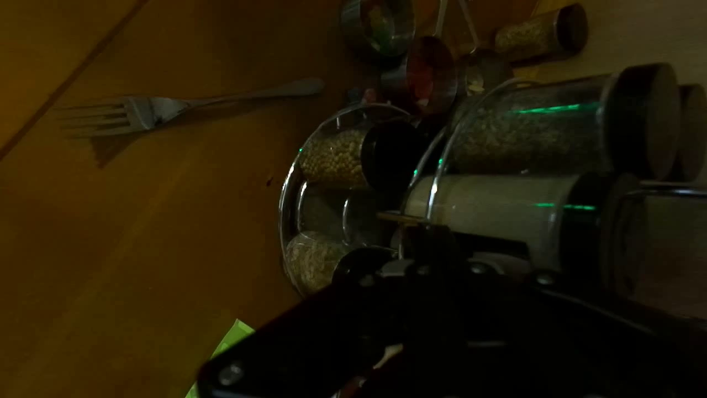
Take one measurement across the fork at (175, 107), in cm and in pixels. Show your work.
Physical size ≈ 17.7 cm
Endpoints: (66, 123), (323, 86)
Size in the image = √((323 - 66)² + (123 - 86)²) = 260 px
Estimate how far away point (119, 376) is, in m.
0.26
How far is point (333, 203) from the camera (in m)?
0.32
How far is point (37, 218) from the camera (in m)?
0.23
